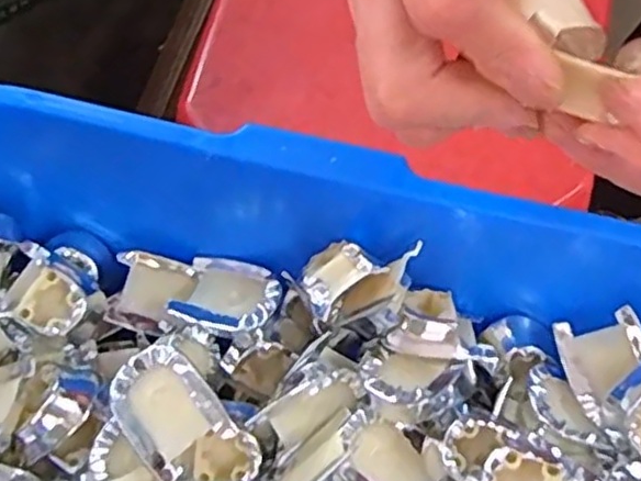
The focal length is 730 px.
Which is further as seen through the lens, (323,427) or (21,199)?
(21,199)

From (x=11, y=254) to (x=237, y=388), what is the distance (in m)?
0.135

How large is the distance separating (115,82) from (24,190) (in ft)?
2.387

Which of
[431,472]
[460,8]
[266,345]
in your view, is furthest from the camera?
[266,345]

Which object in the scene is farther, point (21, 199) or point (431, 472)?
point (21, 199)

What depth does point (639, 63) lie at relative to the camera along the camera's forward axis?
6.87 inches

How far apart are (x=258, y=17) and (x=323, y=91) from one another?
0.082 meters

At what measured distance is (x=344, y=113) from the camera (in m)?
0.512

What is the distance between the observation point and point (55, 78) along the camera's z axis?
3.459 feet

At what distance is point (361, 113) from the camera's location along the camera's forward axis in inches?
20.16

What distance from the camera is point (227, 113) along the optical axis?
0.507 meters

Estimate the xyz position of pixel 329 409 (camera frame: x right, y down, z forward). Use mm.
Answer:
(5, 78, 353)

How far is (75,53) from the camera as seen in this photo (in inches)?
42.06

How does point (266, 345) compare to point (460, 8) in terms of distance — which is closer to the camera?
point (460, 8)

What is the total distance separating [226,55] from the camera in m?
0.527

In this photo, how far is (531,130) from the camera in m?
0.198

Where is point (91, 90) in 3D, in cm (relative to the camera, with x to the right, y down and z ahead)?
(-33.4, -22.1, 106.6)

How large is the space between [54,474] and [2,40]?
2.997 feet

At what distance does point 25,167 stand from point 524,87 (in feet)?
0.966

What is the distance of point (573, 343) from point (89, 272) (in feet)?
0.808

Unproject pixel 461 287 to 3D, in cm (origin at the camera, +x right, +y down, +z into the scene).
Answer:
(7.1, 2.3, 36.9)

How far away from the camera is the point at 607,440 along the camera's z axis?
34.3 centimetres

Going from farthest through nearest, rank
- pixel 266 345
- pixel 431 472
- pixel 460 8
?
pixel 266 345 → pixel 431 472 → pixel 460 8
